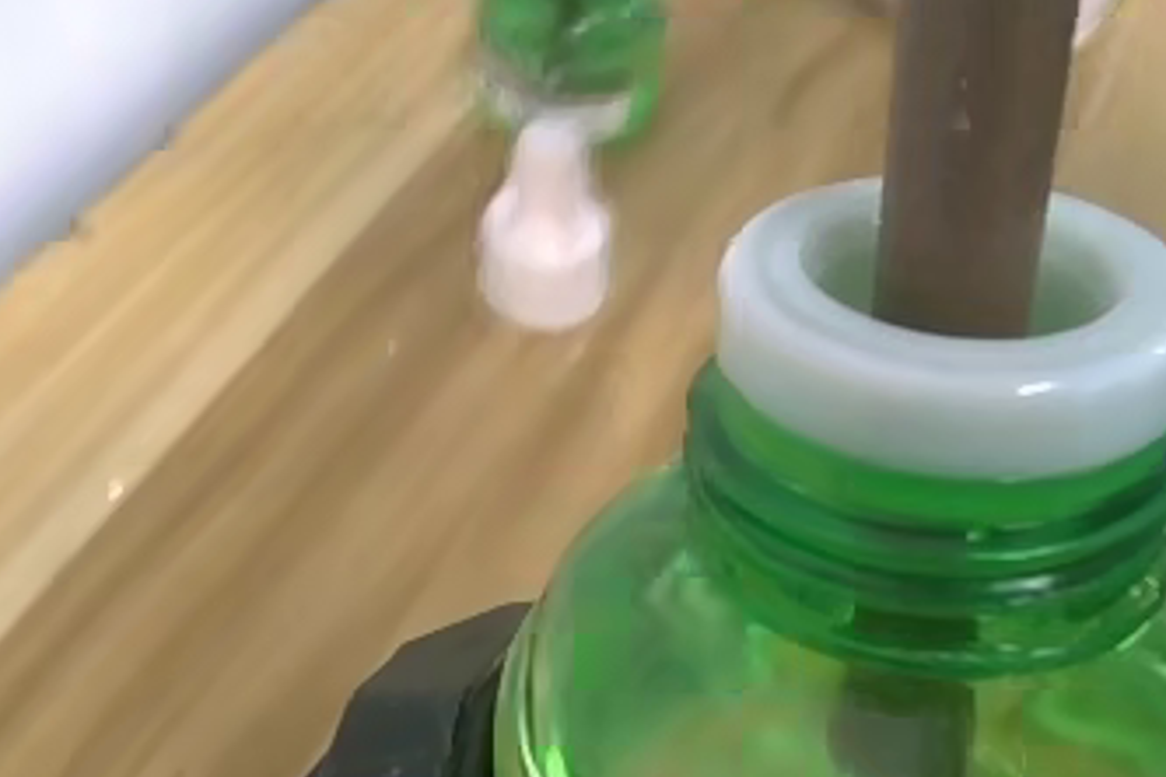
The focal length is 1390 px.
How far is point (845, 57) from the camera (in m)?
0.378
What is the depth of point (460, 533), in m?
0.264
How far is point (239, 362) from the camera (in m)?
0.281
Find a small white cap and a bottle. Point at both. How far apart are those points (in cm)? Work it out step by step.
Small white cap: pixel (544, 232), depth ~ 29.1 cm
Bottle: pixel (901, 635), depth ~ 6.3 cm
Difference across the image ~ 8.1 cm
Depth difference = 29.1 - 6.3 = 22.8 cm
Straight-line distance = sqrt(difference across the image**2 + depth difference**2) = sqrt(8.1**2 + 22.8**2) = 24.2 cm
